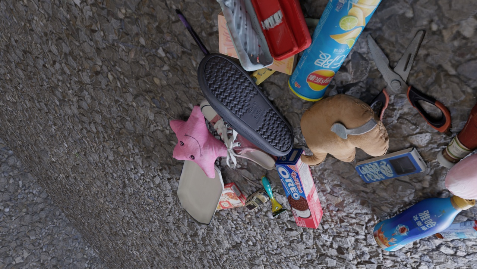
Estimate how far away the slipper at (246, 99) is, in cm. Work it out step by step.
Edge pixels: (205, 56), (285, 155)
Actual size parallel to the image plane ≈ 26.9 cm
Size in pixels = √((285 - 205)² + (155 - 56)²) = 127 px
Focal length ≈ 340 px
Depth = focal length · actual size / size in pixels = 340 · 26.9 / 127 = 72.0 cm
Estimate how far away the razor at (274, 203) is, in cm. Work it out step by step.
Edge pixels: (262, 176), (283, 212)
Actual size parallel to the image plane ≈ 11.0 cm
Size in pixels = √((283 - 262)² + (212 - 176)²) = 42 px
Depth = focal length · actual size / size in pixels = 340 · 11.0 / 42 = 89.0 cm
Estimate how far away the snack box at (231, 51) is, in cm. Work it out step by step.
Edge pixels: (218, 31), (291, 73)
Actual size parallel to the image plane ≈ 15.9 cm
Size in pixels = √((291 - 218)² + (73 - 31)²) = 84 px
Depth = focal length · actual size / size in pixels = 340 · 15.9 / 84 = 64.4 cm
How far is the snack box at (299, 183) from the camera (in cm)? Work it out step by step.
Edge pixels: (288, 153), (316, 228)
Actual size parallel to the image plane ≈ 19.2 cm
Size in pixels = √((316 - 288)² + (228 - 153)²) = 80 px
Depth = focal length · actual size / size in pixels = 340 · 19.2 / 80 = 81.6 cm
